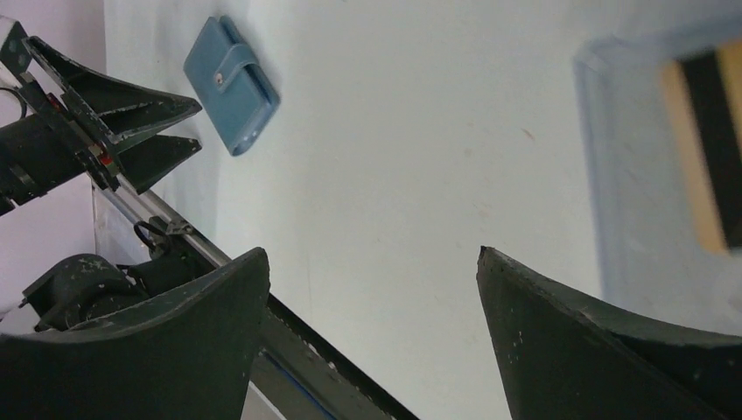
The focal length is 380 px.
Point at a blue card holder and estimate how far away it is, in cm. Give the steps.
Position in the image: (238, 96)
Endpoints: (201, 31), (259, 133)
Size in the image = √((259 − 201)² + (133 − 31)²) = 117 px
Real size ≈ 10.9 cm
Depth = focal length × real size / size in the image = 380 × 10.9 / 117 = 35.4 cm
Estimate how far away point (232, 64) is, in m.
0.322
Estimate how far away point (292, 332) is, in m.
0.385
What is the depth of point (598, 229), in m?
0.203
